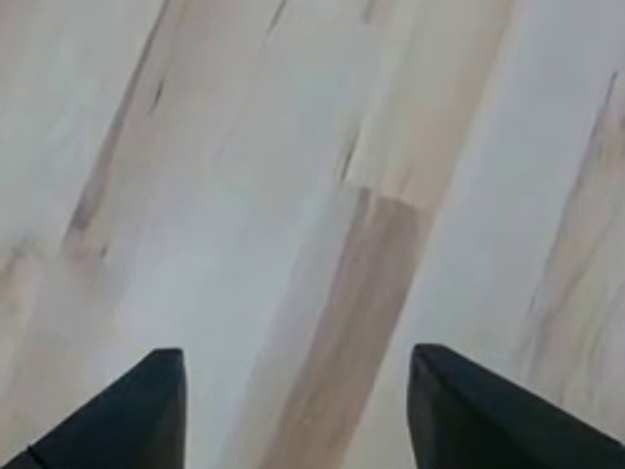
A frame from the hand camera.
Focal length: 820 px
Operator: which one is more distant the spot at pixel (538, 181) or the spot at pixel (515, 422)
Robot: The spot at pixel (538, 181) is farther.
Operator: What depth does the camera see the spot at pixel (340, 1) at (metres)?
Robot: Somewhere near 0.331 meters.
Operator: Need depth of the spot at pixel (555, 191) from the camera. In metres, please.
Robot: It's about 0.322 meters away.
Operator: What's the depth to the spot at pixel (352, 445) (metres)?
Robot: Roughly 0.306 meters from the viewpoint.
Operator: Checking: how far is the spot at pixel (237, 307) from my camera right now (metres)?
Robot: The depth is 0.312 meters.
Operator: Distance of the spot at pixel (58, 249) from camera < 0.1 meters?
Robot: no
